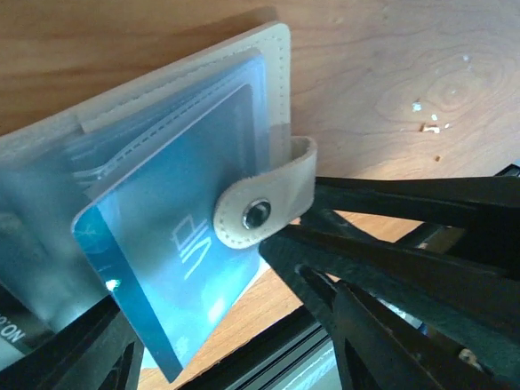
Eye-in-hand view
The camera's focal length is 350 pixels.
The side-to-side move that centers the gripper on the blue credit card is 2 centimeters to the left.
Looking through the wrist camera, the vertical separation between the gripper's forward line and the blue credit card is 3 centimeters up.
